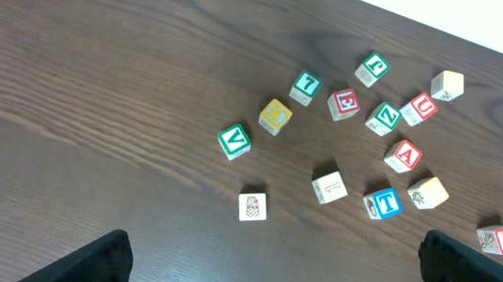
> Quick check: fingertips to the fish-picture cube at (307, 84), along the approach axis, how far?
31.5 centimeters forward.
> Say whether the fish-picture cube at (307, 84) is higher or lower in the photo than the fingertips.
In the photo, the fish-picture cube at (307, 84) appears higher than the fingertips.
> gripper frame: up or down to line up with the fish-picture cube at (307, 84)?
Shift down.
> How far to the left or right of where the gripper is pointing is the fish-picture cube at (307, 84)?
4.4 centimeters to the right, roughly.
